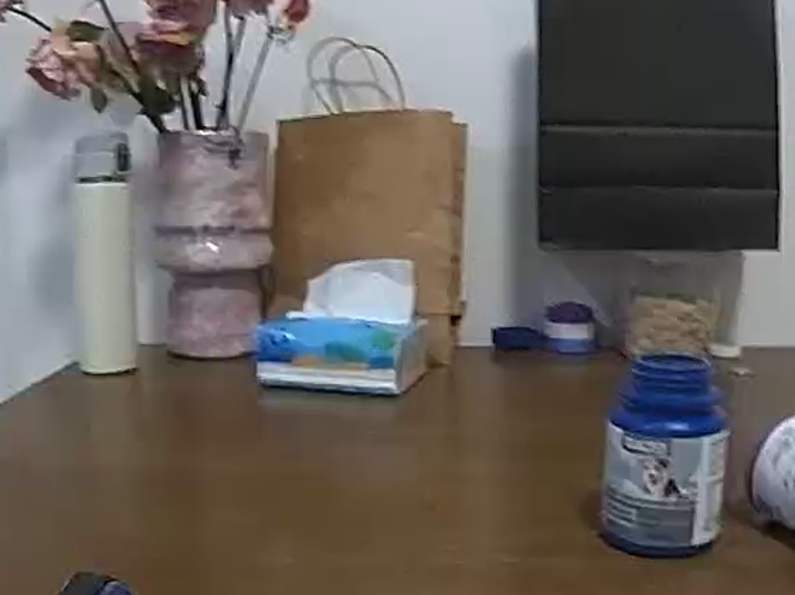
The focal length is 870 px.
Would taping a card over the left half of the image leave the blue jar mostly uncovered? yes
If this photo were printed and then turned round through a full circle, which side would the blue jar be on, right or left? right
